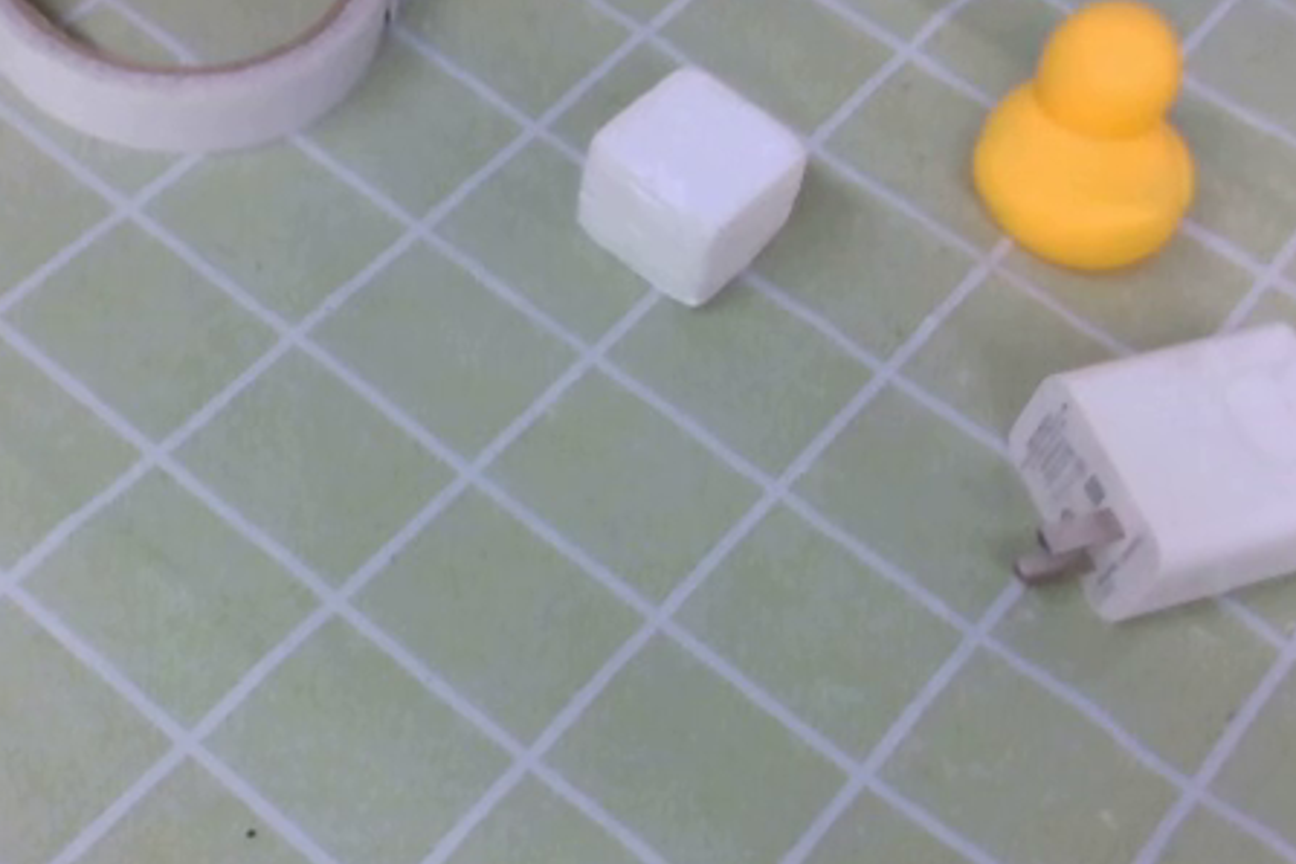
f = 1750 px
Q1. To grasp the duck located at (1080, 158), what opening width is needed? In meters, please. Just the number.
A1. 0.045

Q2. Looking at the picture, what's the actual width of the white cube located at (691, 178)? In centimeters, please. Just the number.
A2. 4.3

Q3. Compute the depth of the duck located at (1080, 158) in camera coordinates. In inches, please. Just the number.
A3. 15.1

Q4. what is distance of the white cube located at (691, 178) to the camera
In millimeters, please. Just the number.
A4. 369

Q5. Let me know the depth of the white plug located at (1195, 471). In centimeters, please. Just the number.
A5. 33.9

